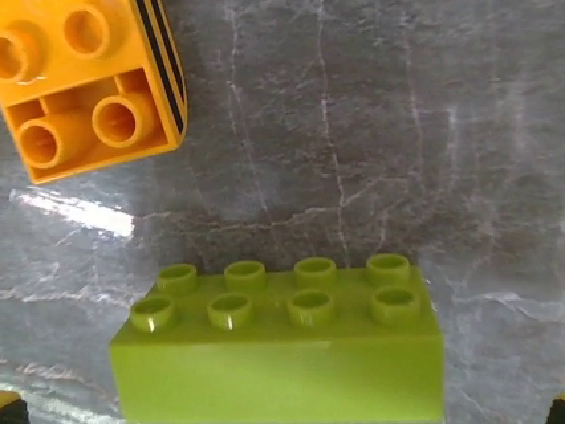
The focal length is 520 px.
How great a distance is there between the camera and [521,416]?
131 mm

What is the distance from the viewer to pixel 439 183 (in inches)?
4.48

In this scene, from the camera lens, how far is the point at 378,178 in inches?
4.52

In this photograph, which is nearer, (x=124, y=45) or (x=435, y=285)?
(x=124, y=45)

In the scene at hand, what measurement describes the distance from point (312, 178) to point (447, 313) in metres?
0.046

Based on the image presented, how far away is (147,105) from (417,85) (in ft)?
0.179

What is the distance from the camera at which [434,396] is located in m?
0.095

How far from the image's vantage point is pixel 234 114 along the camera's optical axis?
11.4cm

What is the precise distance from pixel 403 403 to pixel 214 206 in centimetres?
5.9

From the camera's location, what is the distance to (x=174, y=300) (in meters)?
0.110

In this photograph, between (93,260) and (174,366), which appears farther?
(93,260)

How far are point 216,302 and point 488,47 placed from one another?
0.075m

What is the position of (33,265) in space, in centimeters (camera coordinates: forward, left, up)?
(13.2, 6.4, -1.4)

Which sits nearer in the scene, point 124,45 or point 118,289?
point 124,45

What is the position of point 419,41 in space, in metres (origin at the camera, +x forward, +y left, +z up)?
(0.105, -0.028, 0.034)

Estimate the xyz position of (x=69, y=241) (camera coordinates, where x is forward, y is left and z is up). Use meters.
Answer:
(0.128, 0.053, -0.007)

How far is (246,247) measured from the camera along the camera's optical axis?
124 millimetres

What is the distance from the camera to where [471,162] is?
11.2 cm

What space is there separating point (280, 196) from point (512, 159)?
5.1 cm

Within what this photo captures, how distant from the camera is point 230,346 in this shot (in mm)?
97

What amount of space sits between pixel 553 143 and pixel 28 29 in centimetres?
10.5
